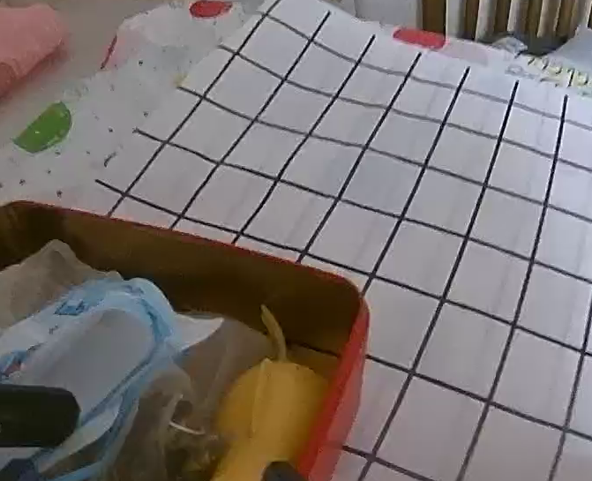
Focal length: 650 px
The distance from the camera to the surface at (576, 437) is 27cm.
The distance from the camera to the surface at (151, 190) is 38cm.
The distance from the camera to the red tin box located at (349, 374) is 23cm.
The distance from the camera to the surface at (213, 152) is 40cm.
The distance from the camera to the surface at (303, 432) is 22cm.
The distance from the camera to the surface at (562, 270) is 33cm.
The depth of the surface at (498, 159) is 40cm.
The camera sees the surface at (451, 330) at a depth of 31cm.
